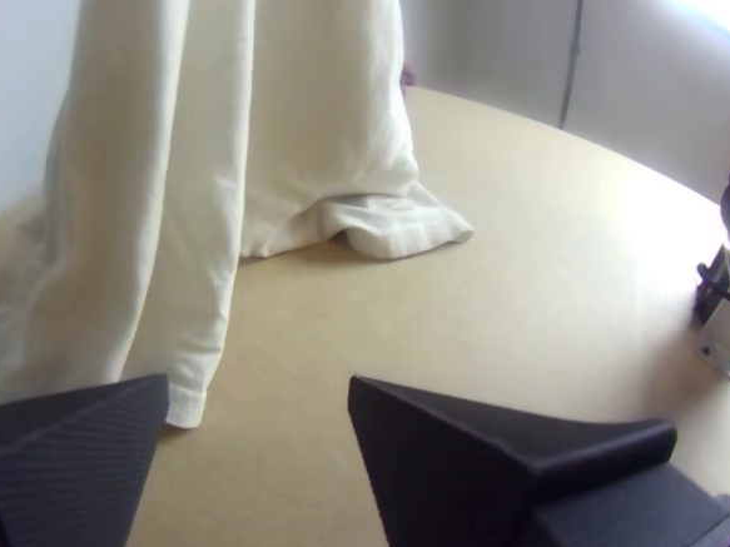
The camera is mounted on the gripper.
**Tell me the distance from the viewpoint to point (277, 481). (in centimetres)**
I'd say 19.7 centimetres.

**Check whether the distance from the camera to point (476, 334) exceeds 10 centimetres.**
yes

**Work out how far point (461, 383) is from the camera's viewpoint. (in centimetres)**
Somewhere near 24.9 centimetres.

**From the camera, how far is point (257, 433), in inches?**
Roughly 8.5 inches from the viewpoint.

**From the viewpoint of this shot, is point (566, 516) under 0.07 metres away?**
yes

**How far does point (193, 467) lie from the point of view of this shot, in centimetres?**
Close to 19.5 centimetres.

